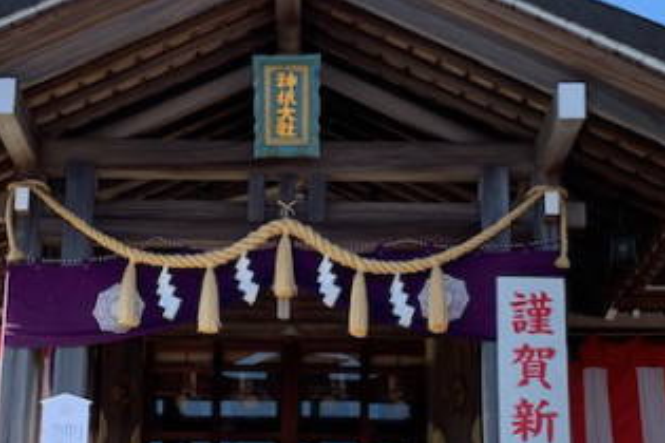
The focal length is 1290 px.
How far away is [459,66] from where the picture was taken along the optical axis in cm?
903

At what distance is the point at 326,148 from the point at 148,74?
1389 mm

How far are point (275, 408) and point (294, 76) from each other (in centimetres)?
397

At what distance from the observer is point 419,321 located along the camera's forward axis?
9121mm

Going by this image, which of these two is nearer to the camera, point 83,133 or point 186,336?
point 83,133

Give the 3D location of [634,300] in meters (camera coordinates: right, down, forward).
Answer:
(2.66, 0.70, 11.51)

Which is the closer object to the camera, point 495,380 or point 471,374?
point 495,380

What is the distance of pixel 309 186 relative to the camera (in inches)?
367

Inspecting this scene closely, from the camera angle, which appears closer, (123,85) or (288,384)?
(123,85)

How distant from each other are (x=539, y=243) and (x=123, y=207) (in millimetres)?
2982

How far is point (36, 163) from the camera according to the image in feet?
30.1

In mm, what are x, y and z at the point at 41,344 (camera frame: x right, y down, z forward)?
(-1996, 846, 8796)

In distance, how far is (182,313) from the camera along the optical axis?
8.93m

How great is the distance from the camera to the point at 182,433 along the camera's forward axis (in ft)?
39.0

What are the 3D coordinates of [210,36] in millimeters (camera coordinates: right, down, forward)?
(-890, -1342, 9415)

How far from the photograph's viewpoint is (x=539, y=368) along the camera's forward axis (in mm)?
8585

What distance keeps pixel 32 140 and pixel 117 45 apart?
0.94 meters

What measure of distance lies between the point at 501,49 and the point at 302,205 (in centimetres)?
182

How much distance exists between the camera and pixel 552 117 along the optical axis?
343 inches

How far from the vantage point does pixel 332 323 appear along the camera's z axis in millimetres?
11855

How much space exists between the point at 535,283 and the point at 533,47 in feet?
5.21
